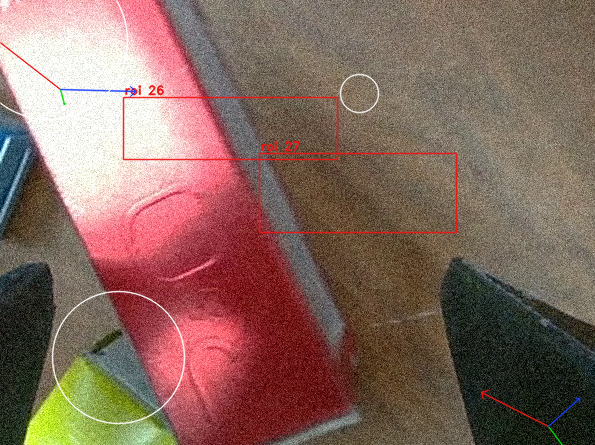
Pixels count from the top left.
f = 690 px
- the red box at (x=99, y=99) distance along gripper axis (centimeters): 3
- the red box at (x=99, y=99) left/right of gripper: left
